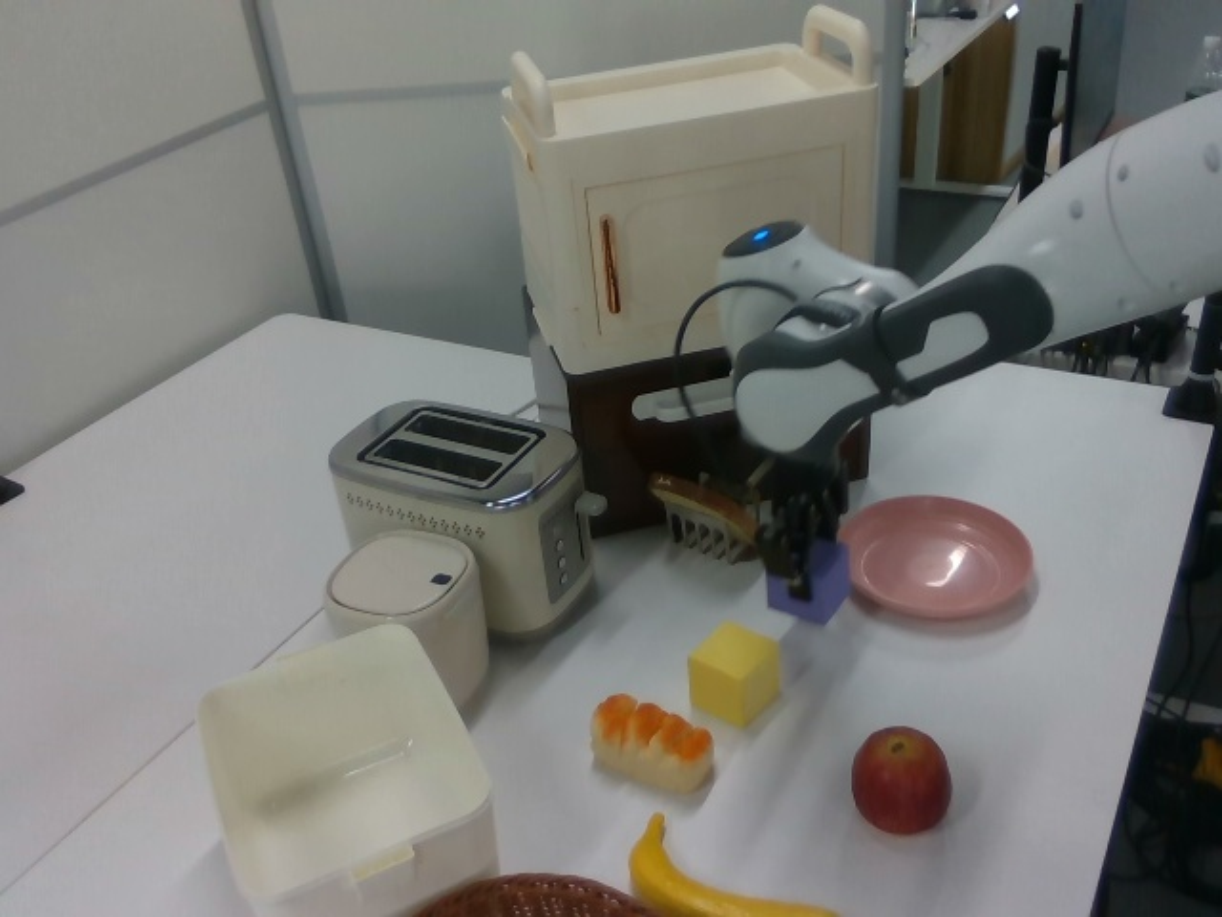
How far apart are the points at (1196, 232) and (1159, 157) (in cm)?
4.6
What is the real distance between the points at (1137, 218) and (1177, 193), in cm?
2.5
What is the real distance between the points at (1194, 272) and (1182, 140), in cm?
7.3
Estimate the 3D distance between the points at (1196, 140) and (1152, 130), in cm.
3.4
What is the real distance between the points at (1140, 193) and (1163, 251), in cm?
3.4
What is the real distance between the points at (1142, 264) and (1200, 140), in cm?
7.2
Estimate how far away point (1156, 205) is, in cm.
64.1
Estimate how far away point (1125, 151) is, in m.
0.663
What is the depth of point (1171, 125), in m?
0.645
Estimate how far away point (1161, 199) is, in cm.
63.8
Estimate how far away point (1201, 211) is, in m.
0.625
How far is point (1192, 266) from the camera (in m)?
0.648
